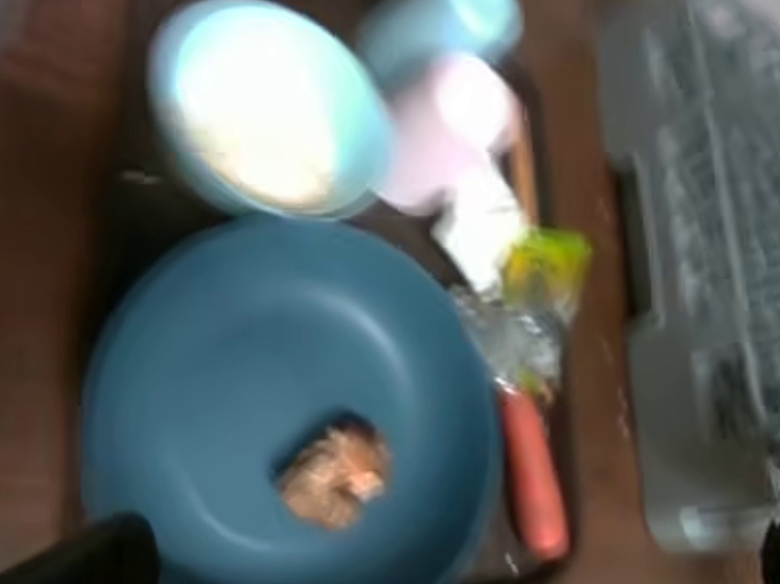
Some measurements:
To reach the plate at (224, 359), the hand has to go left.
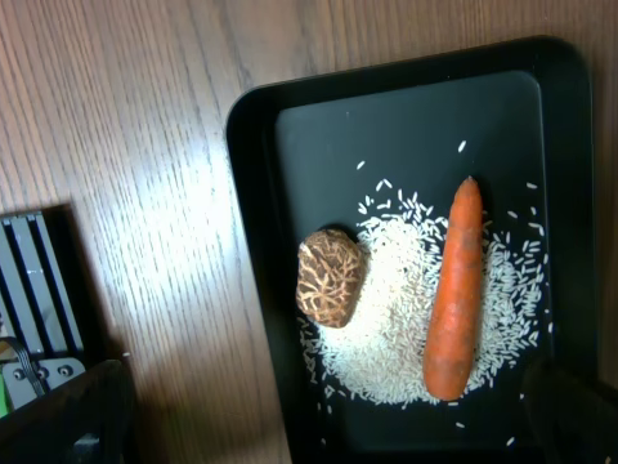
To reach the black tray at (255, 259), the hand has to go left.
